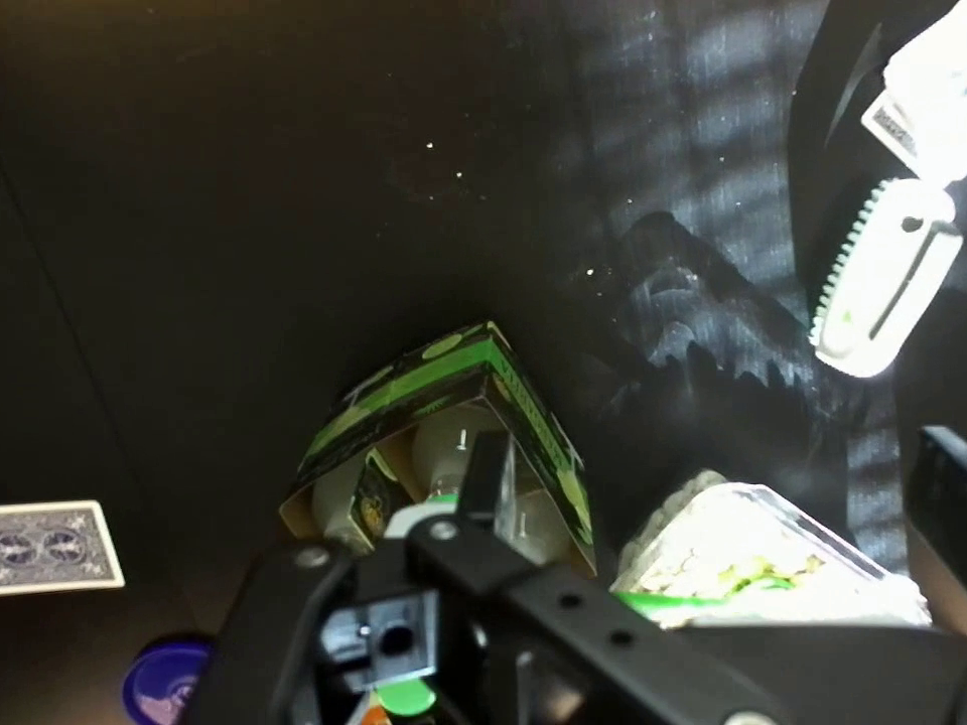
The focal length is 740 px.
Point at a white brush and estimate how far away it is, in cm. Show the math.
Location: (889, 277)
Endpoints: (836, 368), (932, 187)
Apparent size = sqrt((932 - 836)**2 + (368 - 187)**2) = 205 px
True size ~ 10.9 cm
Distance from the camera = focal length * true size / apparent size = 740 * 10.9 / 205 = 39.3 cm
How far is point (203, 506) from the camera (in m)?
0.47
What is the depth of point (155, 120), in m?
0.38
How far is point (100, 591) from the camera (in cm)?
49.0
